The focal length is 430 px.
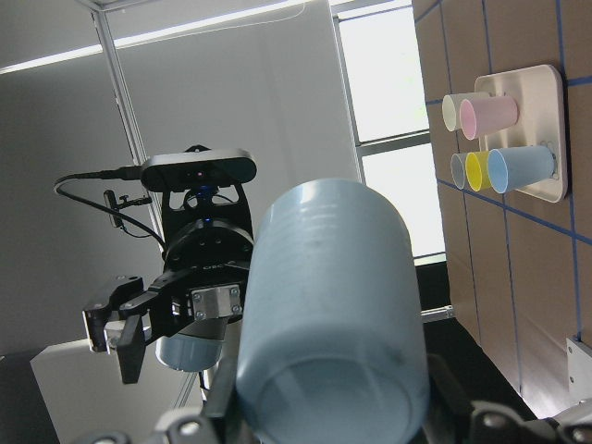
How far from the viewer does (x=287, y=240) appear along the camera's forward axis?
0.473ft

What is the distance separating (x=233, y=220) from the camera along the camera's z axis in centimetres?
36.1

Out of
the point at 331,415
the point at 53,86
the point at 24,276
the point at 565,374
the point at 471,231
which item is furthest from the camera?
the point at 24,276

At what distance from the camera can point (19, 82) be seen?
2.365m

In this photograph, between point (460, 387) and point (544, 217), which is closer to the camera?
point (460, 387)

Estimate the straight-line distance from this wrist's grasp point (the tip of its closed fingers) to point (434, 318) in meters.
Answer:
1.403

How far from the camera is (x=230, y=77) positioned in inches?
94.28

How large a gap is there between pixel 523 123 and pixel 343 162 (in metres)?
1.738

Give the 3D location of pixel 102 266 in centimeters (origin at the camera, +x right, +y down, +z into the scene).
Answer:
(-121.1, 29.0, 259.6)

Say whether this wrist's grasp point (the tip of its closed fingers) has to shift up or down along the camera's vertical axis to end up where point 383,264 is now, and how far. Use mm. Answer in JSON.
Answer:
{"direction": "up", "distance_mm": 46}

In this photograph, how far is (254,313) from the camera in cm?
12.7

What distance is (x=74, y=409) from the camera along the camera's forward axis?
8.928ft

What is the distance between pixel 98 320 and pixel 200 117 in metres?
2.346

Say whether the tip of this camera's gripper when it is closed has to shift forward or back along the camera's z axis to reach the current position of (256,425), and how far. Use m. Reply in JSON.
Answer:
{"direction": "back", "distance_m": 0.036}

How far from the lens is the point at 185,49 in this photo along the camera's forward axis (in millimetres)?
2366

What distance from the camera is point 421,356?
12.0cm

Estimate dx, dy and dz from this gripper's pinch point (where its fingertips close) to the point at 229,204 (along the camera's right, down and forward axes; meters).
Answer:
(-0.071, -0.072, 0.200)

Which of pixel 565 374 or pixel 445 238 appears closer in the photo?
pixel 565 374

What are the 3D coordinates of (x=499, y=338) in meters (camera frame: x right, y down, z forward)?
(0.522, 0.313, 1.123)

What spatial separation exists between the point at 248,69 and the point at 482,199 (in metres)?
1.721

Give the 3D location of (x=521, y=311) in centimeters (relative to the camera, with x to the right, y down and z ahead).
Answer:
(49.0, 20.5, 95.2)

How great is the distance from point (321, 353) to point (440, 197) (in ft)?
4.458

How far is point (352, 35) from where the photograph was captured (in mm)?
2458

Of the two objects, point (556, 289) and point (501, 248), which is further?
point (501, 248)

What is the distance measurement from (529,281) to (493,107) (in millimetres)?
367

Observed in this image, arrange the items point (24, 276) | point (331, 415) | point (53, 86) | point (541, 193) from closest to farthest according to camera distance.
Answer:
1. point (331, 415)
2. point (541, 193)
3. point (53, 86)
4. point (24, 276)

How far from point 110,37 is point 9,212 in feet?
5.887
